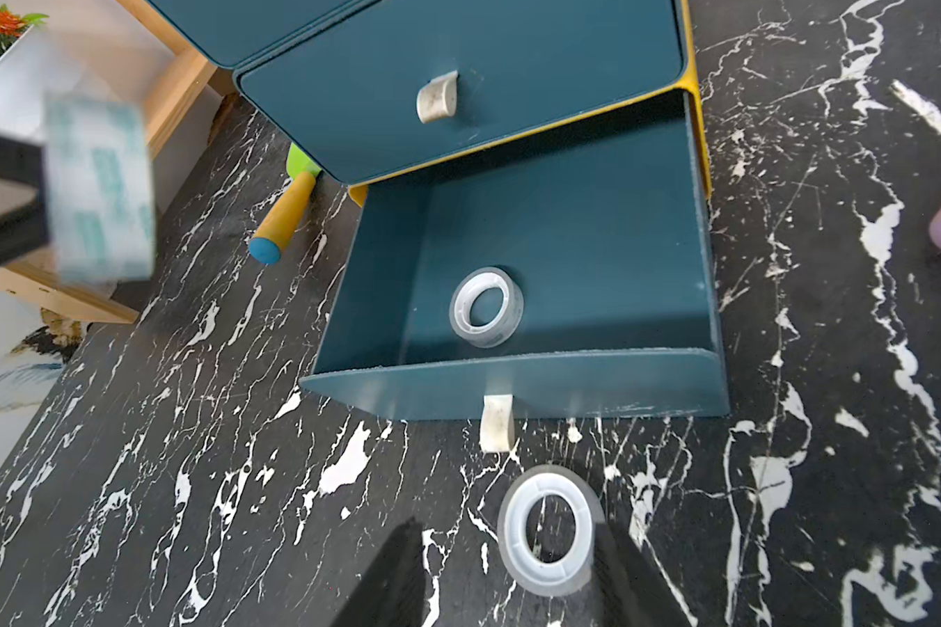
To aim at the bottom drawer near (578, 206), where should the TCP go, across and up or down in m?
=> 0.039 right, 0.000 up
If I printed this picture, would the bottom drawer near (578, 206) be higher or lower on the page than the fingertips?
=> higher
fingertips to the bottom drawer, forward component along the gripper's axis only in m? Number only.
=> 0.205
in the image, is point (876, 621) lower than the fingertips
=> yes
